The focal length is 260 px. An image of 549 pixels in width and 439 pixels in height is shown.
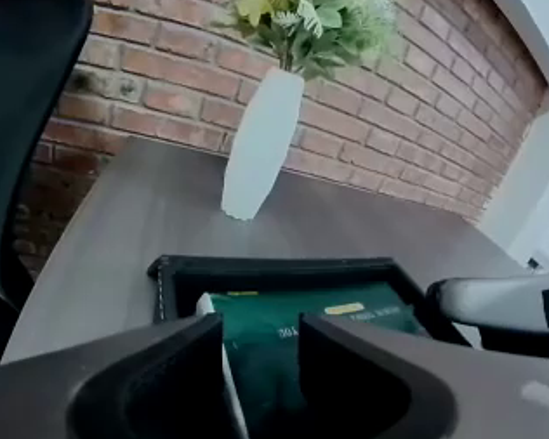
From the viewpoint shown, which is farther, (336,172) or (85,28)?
(336,172)

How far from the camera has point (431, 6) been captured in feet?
1.572

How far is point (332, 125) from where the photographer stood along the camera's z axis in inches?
23.74

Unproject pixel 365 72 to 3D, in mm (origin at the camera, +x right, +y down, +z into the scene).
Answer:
(219, -344, 546)

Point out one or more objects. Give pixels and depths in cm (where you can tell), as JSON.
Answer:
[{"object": "packet", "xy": [357, 314]}, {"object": "container", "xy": [275, 266], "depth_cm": 17.3}]

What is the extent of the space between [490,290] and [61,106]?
67.1cm

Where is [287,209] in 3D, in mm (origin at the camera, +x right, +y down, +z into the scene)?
(23, -18, 463)

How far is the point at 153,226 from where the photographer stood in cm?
29.4

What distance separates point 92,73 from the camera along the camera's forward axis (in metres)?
0.393

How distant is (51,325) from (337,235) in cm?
40.8

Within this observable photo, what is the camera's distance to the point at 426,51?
549 millimetres

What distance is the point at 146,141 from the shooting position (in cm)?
48.5

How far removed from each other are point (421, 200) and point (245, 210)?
731 mm

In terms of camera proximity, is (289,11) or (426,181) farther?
(426,181)

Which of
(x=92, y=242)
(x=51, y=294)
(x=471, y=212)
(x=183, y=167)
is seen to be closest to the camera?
(x=51, y=294)

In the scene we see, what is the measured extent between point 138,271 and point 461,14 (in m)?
0.921

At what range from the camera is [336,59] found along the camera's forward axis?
262 mm

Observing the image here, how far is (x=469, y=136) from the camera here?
75.7 cm
